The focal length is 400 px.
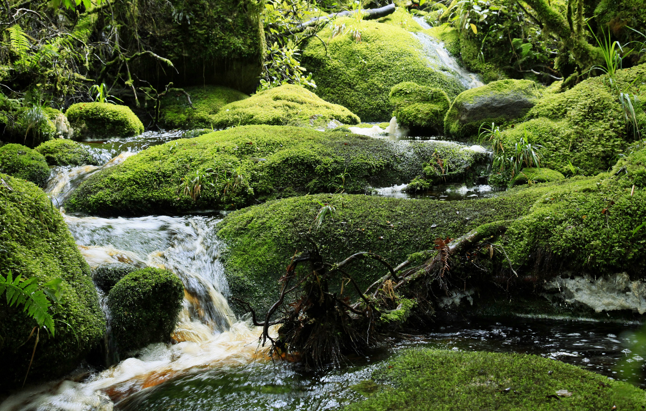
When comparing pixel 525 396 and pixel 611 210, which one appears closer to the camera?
pixel 525 396

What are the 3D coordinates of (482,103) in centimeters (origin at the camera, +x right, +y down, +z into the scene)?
(302, -193, 758)

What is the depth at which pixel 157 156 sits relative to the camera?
6.27 meters

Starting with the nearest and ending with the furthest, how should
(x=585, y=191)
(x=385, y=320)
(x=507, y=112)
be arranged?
1. (x=385, y=320)
2. (x=585, y=191)
3. (x=507, y=112)

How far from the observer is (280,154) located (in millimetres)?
6125

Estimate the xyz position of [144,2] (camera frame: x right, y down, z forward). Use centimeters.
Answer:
(-425, -484, 956)

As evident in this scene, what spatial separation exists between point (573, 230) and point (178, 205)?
467 centimetres

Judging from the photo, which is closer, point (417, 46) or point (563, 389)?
point (563, 389)

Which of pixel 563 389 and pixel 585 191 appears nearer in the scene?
pixel 563 389

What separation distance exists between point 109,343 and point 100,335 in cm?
19

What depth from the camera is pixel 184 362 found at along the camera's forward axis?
317cm

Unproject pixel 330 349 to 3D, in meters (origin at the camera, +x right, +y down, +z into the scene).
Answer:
(0.05, 0.96, 2.65)

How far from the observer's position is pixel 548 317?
3.33 metres

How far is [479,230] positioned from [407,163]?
294 centimetres

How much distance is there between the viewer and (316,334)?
2.64 metres

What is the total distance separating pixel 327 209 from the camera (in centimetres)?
432

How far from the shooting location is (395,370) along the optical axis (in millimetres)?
2428

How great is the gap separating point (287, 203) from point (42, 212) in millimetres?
2418

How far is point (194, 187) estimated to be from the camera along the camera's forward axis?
559 cm

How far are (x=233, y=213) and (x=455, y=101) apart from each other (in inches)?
206

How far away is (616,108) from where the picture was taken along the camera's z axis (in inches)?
224

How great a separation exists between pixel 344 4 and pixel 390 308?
560 inches

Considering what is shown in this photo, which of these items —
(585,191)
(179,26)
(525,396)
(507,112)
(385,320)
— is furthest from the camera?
(179,26)
